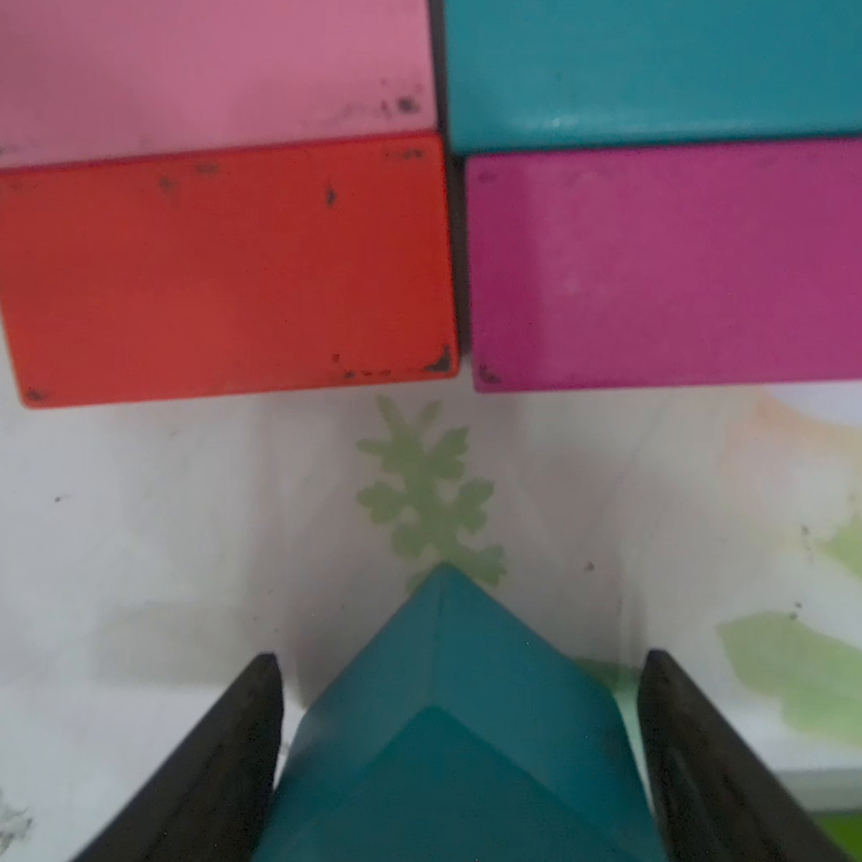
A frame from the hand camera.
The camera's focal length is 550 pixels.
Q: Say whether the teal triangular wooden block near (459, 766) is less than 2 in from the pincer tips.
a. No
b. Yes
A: b
